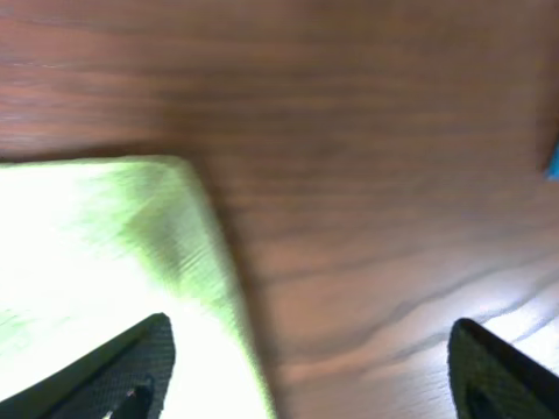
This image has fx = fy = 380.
Query: Find the distance between the point at column 299, row 197 and the camera. Use m.
Result: 0.14 meters
Query: Give me the depth of the point at column 420, row 132. Use m.
Result: 0.15 meters
Query: I'd like to know the distance between the point at column 368, row 348 and the point at column 420, row 132. Use m.
Result: 0.10 meters
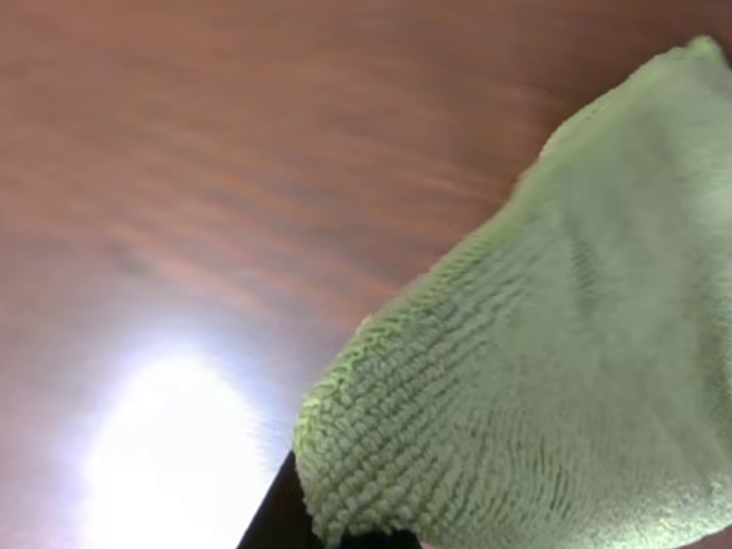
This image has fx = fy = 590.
Query: Find the distance between the point at column 453, row 117 and the camera. Use m.
Result: 0.26 meters
Query: Give me the depth of the point at column 685, row 201. Use m.
Result: 0.25 meters
Query: I'd like to know the distance between the point at column 212, row 117 and the point at column 431, row 134. Use m.
Result: 0.10 meters
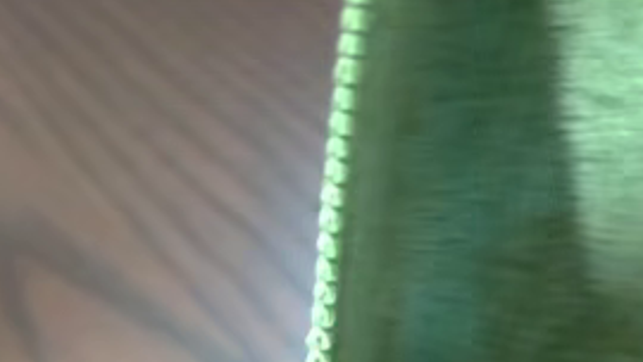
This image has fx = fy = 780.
Query: Find the distance between the point at column 222, row 284 and the camera. Use m.
Result: 0.15 meters
Query: Give me the depth of the point at column 265, row 172. Use m.
Result: 0.13 meters
Query: I'd like to know the distance between the point at column 72, row 189 and the point at column 639, row 251. Use m.
Result: 0.13 meters
